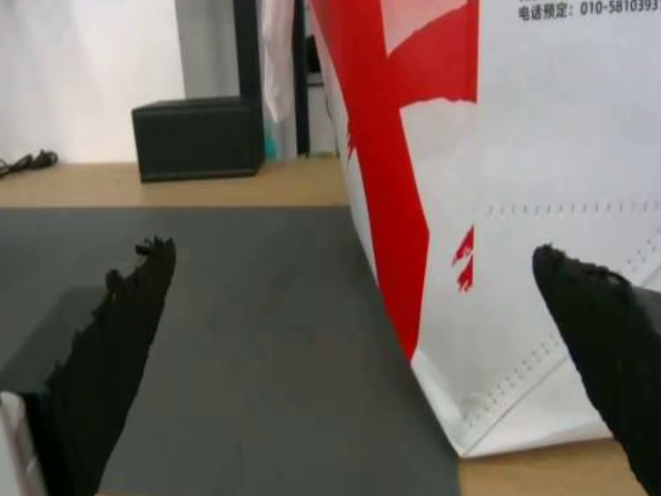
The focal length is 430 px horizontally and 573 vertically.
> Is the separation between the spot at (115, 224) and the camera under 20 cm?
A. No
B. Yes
A. No
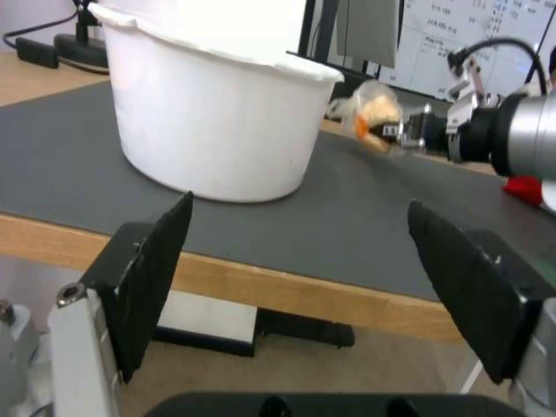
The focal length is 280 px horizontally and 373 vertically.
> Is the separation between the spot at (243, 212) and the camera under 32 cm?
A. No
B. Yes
B. Yes
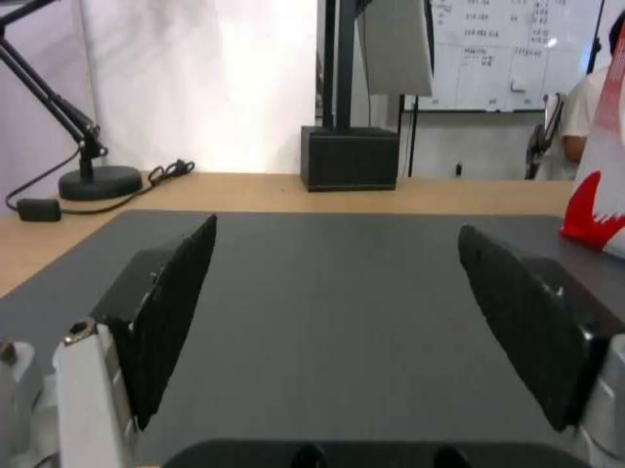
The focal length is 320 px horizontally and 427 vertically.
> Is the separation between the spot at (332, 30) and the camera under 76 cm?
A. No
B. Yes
A. No
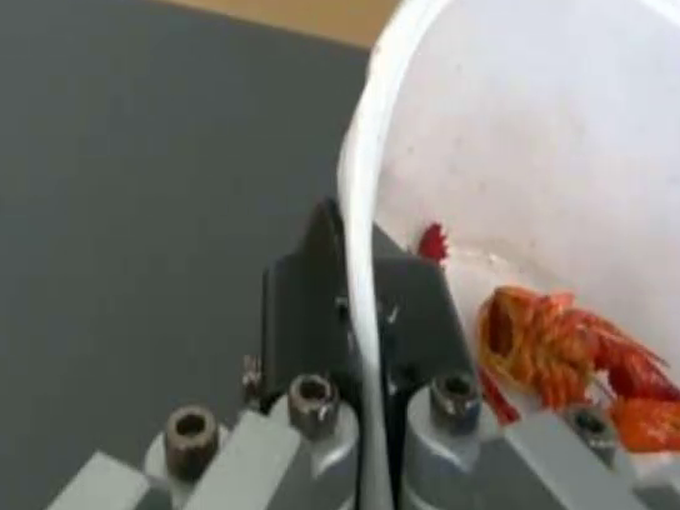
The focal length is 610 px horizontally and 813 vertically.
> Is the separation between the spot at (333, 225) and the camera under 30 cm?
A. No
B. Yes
B. Yes
